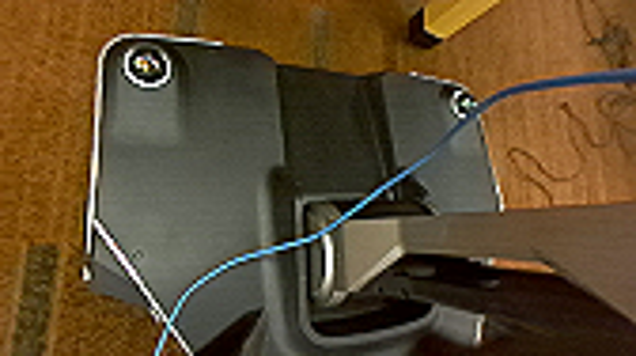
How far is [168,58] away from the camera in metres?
0.445

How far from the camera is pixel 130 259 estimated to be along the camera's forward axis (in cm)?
37.2

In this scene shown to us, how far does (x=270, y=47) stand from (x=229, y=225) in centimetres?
56.4

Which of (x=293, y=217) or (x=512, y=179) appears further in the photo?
(x=512, y=179)

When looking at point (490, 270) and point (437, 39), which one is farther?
point (437, 39)

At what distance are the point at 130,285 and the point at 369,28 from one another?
865 millimetres

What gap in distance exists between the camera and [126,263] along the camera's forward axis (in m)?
0.369

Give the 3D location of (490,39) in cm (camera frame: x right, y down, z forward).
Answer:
(58.8, -47.2, 117.0)

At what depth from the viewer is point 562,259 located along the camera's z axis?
0.598ft

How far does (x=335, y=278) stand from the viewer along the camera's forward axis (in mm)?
367

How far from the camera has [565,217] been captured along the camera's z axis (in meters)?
0.186

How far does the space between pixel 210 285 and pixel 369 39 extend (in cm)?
81.1

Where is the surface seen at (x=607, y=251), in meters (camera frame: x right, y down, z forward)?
(0.139, 0.035, 0.164)

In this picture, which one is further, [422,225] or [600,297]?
[422,225]

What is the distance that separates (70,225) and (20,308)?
149mm

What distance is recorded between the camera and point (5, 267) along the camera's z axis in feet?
1.880

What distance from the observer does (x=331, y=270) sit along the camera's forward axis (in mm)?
367
